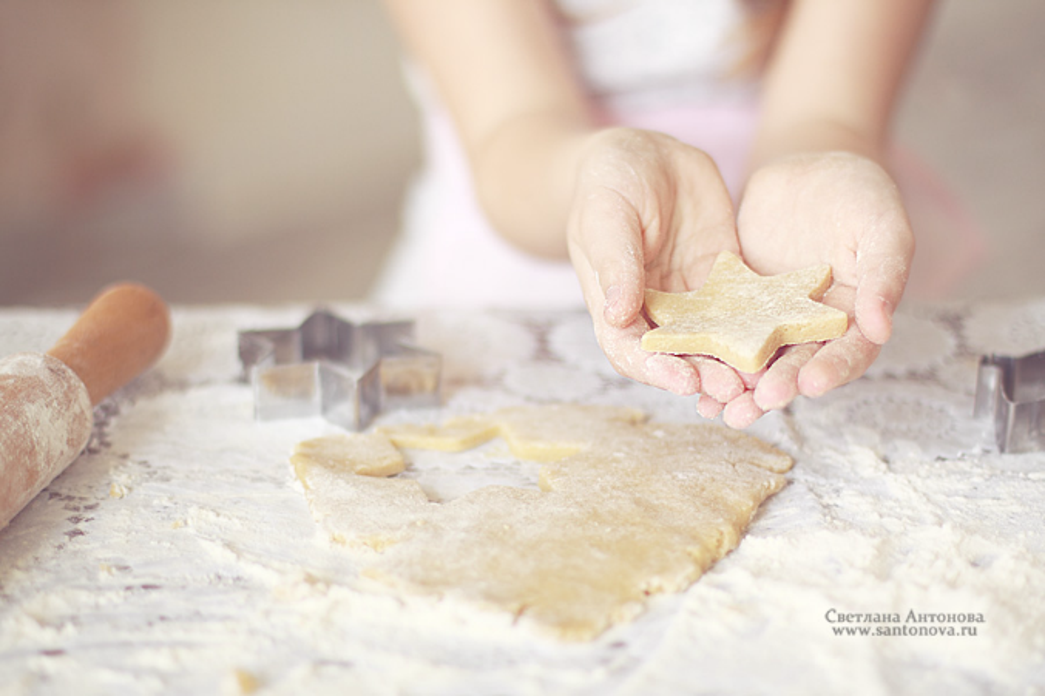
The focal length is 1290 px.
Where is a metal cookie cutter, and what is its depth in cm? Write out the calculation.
Pixel: (338, 369)
Endpoints: (244, 368), (440, 372)
Apparent size = sqrt((440 - 244)**2 + (372 - 368)**2) = 196 px
Actual size ~ 8.4 cm
Distance = focal length * actual size / apparent size = 1290 * 8.4 / 196 = 55.3 cm
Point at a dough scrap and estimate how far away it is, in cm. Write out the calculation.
Pixel: (564, 525)
Endpoints: (337, 539), (781, 483)
Apparent size = sqrt((781 - 337)**2 + (539 - 483)**2) = 448 px
Actual size ~ 15.6 cm
Distance = focal length * actual size / apparent size = 1290 * 15.6 / 448 = 44.9 cm
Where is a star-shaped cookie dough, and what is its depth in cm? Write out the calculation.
Pixel: (743, 314)
Endpoints: (642, 337), (843, 312)
Apparent size = sqrt((843 - 642)**2 + (337 - 312)**2) = 203 px
Actual size ~ 7.6 cm
Distance = focal length * actual size / apparent size = 1290 * 7.6 / 203 = 48.3 cm
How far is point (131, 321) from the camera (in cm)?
56.0
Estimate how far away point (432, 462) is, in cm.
51.2
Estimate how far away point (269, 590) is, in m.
0.42
